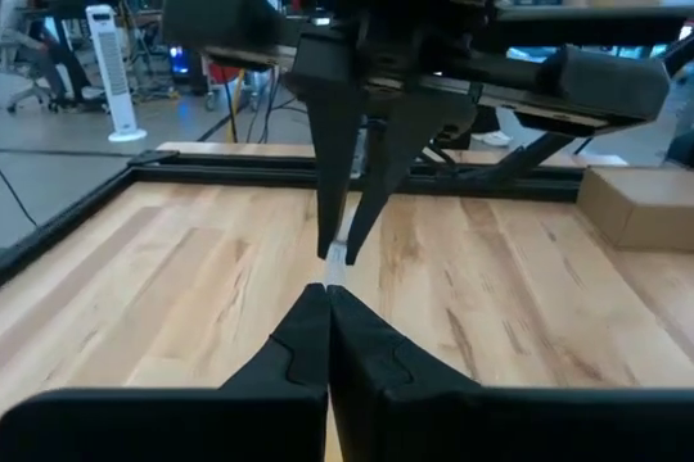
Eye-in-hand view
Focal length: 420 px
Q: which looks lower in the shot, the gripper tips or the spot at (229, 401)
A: The spot at (229, 401) is lower in the shot.
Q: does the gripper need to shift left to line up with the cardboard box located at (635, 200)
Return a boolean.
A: False
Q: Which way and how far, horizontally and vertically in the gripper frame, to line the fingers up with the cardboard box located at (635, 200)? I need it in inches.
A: Shift 12.9 in right and 2.0 in down.
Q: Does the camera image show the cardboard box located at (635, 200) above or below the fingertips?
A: In the camera image, the cardboard box located at (635, 200) is above the fingertips.
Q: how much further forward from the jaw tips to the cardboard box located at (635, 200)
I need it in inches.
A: 11.6 in from the fingertips.
